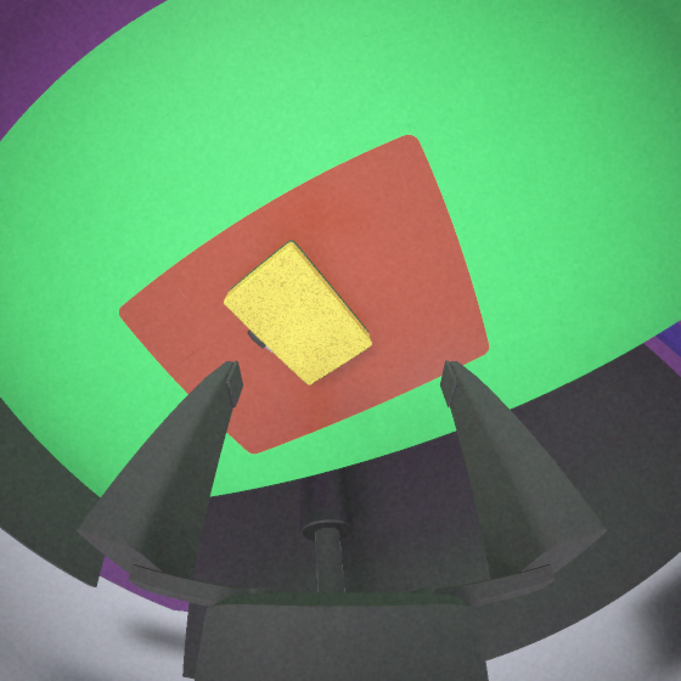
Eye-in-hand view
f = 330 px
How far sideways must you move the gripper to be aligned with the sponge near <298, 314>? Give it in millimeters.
Looks like 35 millimeters to the left.
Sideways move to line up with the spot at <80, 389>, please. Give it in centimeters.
Approximately 32.6 centimeters to the left.
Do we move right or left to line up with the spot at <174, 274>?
I'd say left.
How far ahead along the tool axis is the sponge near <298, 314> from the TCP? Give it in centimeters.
The sponge near <298, 314> is 11.7 centimeters ahead.
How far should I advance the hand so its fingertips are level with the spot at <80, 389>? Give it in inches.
4.5 inches from the fingertips.
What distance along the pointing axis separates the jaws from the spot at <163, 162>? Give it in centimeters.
Roughly 13.2 centimeters.
